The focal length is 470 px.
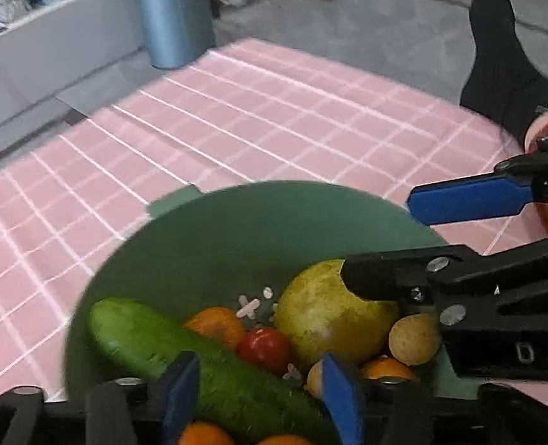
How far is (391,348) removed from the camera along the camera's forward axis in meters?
0.228

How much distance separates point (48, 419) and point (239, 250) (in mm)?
206

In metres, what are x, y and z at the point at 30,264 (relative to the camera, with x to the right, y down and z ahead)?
(-0.199, 0.033, 0.352)

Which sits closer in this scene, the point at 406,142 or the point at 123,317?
the point at 123,317

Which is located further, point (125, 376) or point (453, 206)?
point (125, 376)

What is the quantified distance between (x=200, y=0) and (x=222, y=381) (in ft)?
4.790

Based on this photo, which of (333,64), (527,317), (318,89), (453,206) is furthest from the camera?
(333,64)

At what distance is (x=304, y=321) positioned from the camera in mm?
235

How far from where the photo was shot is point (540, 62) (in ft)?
4.867

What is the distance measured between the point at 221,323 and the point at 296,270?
6.8cm

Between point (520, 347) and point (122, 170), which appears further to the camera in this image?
point (122, 170)

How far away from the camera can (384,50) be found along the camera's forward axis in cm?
150.4

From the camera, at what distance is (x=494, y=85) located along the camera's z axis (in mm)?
428

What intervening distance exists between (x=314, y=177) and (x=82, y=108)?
1.257 m

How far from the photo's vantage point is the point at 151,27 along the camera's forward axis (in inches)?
56.48

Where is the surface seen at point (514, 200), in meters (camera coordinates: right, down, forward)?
(0.091, -0.009, 0.163)

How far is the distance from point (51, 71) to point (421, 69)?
1237 mm

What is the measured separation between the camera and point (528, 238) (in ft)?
1.055

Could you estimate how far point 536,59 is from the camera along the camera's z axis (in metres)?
1.503

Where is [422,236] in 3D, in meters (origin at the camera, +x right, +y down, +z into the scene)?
(0.076, 0.006, 0.235)

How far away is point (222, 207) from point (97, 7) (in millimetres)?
1539

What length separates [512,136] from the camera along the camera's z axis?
40.9 cm

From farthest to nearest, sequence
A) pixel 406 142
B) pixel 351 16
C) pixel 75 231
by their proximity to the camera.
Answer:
pixel 351 16 → pixel 406 142 → pixel 75 231
